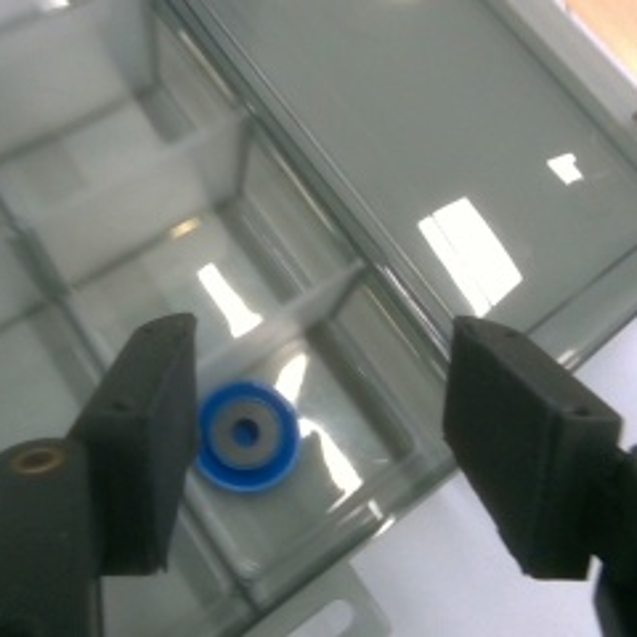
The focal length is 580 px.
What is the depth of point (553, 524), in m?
0.073
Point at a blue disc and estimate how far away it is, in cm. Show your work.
Position in the image: (248, 418)
Edges: (246, 492), (252, 383)
Apparent size = sqrt((252 - 246)^2 + (492 - 383)^2) = 109 px
Actual size ≈ 2.8 cm
Distance from the camera = focal length * actual size / apparent size = 580 * 2.8 / 109 = 14.9 cm
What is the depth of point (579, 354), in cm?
16.9
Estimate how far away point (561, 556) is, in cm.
7.5
